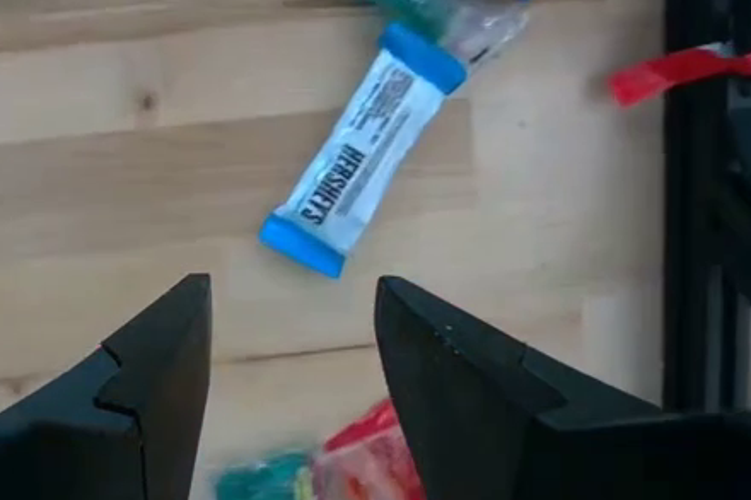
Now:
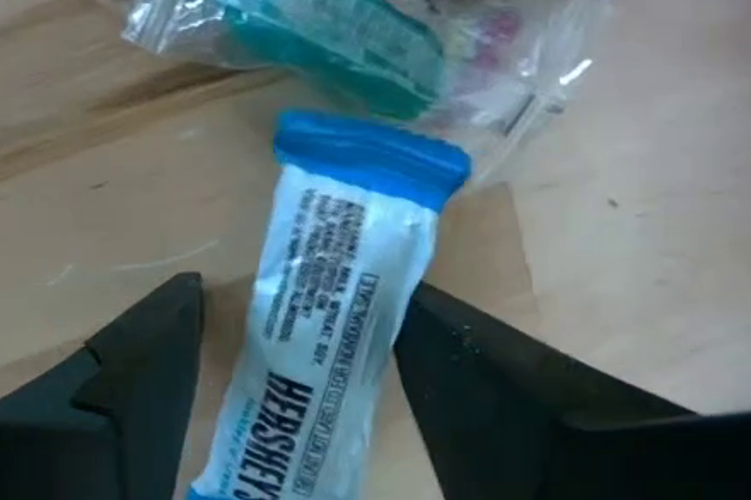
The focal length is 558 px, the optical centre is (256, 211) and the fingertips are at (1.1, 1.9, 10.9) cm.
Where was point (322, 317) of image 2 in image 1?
[380, 121]
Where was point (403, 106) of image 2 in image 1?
[431, 34]
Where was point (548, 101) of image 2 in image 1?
[494, 49]
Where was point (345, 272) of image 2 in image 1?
[397, 103]
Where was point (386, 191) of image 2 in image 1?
[424, 76]
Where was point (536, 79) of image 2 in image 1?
[492, 37]
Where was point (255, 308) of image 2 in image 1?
[348, 110]
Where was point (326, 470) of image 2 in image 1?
[358, 202]
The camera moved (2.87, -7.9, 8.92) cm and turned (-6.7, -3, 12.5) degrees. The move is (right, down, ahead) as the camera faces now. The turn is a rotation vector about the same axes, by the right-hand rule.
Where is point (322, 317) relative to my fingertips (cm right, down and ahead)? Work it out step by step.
In image 1: (380, 121)
Lens distortion: small
With the camera's turn undone = (380, 121) rotated by (6.7, 3, -12.5) degrees = (384, 22)
Shift in y = 22 - 317 = -295 px
Pixels from centre = 22 - 211 = -189 px
Depth = (focal length * move down - pixels from centre * move ahead) / shift = (558 * (-7.9) - (-189) * 8.92) / (-295) = (-4408.2 - (-1685.88)) / (-295) = -2722.32 / (-295) = 9.2 cm
Right of the camera = (x - centre x) * depth / focal length = (322 - 256) * 9.2 / 558 = 1.1 cm
Down from the camera = (y - centre y) * depth / focal length = (317 - 211) * 9.2 / 558 = 1.7 cm
Offset = (right, down, depth) - fingertips = (1.1, 1.7, 9.2) - (1.1, 1.9, 10.9) = (0.0, -0.2, -1.7) cm
Between the fingers? yes
